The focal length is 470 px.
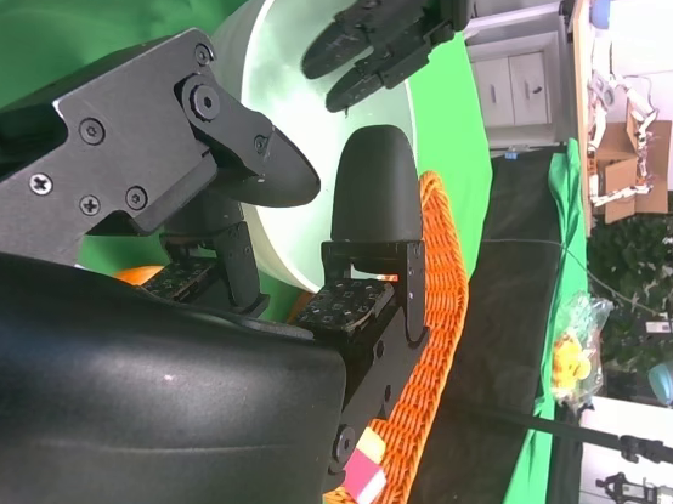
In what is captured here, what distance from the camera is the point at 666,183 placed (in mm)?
2128

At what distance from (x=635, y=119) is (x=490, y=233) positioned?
4.404 feet

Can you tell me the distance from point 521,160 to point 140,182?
4.363 feet

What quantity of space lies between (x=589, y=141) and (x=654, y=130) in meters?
0.37

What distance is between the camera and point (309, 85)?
35.7 cm

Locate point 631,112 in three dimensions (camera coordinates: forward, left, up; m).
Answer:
(1.986, -1.278, 0.606)

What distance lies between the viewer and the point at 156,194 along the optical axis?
10.4 cm

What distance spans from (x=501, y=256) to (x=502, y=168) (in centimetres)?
30.8

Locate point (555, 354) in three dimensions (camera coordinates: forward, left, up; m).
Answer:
(0.990, -0.467, -0.218)

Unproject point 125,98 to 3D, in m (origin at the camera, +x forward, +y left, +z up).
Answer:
(0.097, 0.043, 0.031)

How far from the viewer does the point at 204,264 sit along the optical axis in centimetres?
17.7

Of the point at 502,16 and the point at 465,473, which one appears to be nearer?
the point at 465,473

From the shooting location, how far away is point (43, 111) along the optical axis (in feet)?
0.28

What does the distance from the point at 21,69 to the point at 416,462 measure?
40.1 cm

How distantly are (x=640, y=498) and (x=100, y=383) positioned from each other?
5.146 feet

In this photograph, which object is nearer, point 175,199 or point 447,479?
point 175,199

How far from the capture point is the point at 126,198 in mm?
98

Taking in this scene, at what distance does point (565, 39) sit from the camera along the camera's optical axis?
1814 mm

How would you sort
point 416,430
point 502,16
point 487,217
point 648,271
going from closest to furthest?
point 416,430, point 487,217, point 502,16, point 648,271

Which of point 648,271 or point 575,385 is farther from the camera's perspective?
point 648,271

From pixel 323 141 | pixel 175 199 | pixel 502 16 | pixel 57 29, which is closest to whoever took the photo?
pixel 175 199

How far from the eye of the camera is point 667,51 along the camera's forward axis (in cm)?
188.7

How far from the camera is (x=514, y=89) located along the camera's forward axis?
203.8cm
